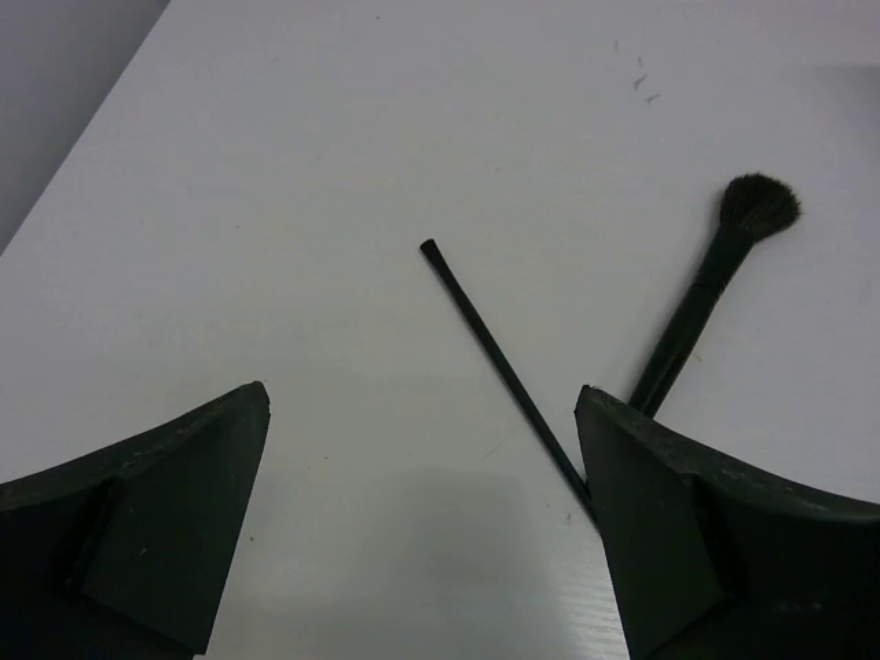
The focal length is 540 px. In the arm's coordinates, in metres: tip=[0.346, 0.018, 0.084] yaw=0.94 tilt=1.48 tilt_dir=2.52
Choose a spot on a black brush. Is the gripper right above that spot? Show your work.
Black brush: at (759, 206)
Going straight down, the gripper lands at: (438, 490)
Gap right in the image ~ 0.162 m
Gap up in the image ~ 0.133 m
Image right, in the arm's axes = (cos(yaw), sin(yaw)) = (cos(0.94), sin(0.94)) = (0.590, 0.808)
Image up, in the arm's axes = (-sin(yaw), cos(yaw)) = (-0.808, 0.590)
Move = gap right * image right + gap up * image up = 0.162 * (0.590, 0.808) + 0.133 * (-0.808, 0.590) = (-0.012, 0.209) m
New position = tip + move = (0.346, 0.018) + (-0.012, 0.209) = (0.334, 0.227) m
Length of the move = sqrt((-0.012)**2 + 0.209**2) = 0.209 m
Lined up (within 0.02 m)? 0.209 >= 0.02, so no
